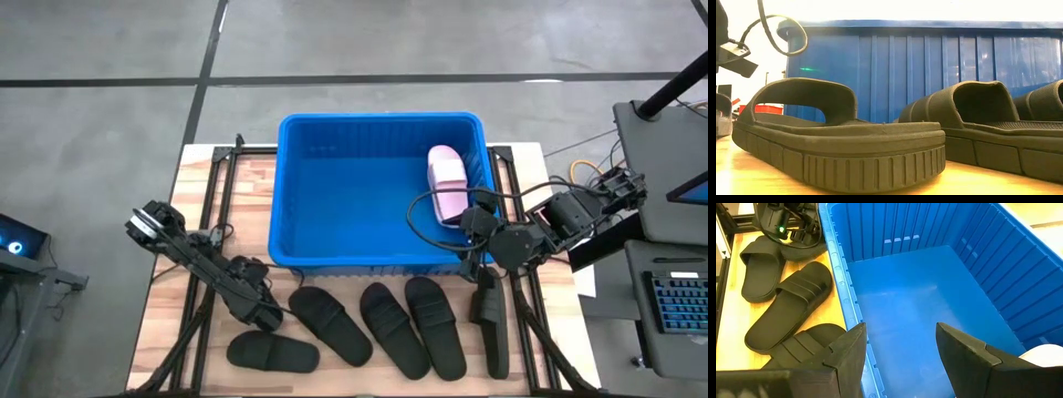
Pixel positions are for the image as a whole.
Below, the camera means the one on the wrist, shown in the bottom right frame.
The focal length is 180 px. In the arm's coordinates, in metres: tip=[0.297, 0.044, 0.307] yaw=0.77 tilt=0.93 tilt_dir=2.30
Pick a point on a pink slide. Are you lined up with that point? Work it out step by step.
Pink slide: at (1047, 352)
Where the gripper would land if lowered straight down: (884, 386)
Gap right in the picture ~ 0.298 m
Gap up in the picture ~ 0.051 m
Picture right, in the arm's axes = (cos(yaw), sin(yaw)) = (cos(0.77), sin(0.77)) = (0.718, 0.696)
Picture up, in the arm's axes = (-sin(yaw), cos(yaw)) = (-0.696, 0.718)
Move = gap right * picture right + gap up * picture up = 0.298 * (0.718, 0.696) + 0.051 * (-0.696, 0.718) = (0.178, 0.244) m
New position = tip + move = (0.297, 0.044) + (0.178, 0.244) = (0.475, 0.288) m
Length of the move = sqrt(0.178**2 + 0.244**2) = 0.302 m
Lined up (within 0.02 m)? 0.302 >= 0.02, so no
